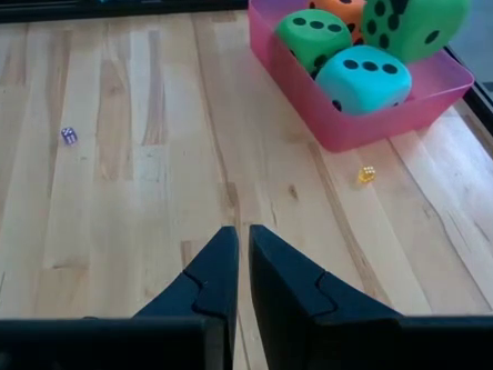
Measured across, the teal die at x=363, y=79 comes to 91mm.
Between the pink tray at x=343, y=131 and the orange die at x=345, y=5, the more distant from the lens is the orange die.
